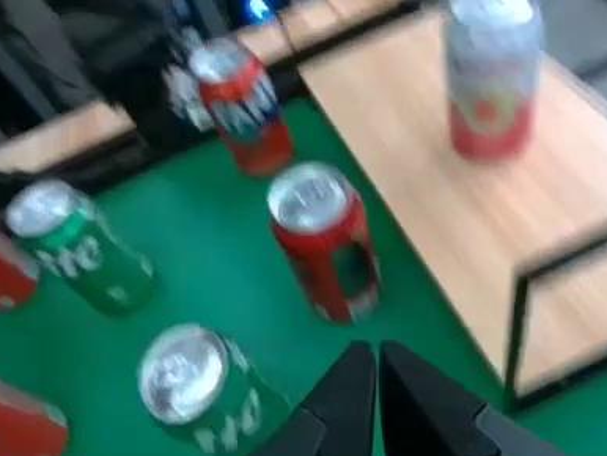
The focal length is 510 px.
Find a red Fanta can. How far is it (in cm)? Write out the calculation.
Pixel: (228, 69)
Edge pixels: (211, 40), (276, 170)
Apparent span = √((276 - 211)² + (170 - 40)²) = 145 px
True span ≈ 13.1 cm
Distance from the camera = focal length × true span / apparent span = 510 × 13.1 / 145 = 46.1 cm
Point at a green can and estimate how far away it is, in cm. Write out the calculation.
Pixel: (57, 220)
Edge pixels: (24, 189), (138, 306)
Apparent span = √((138 - 24)² + (306 - 189)²) = 163 px
True span ≈ 13.4 cm
Distance from the camera = focal length × true span / apparent span = 510 × 13.4 / 163 = 41.9 cm
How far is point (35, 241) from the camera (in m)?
0.38
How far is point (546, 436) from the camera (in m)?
0.34
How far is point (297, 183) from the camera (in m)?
0.35
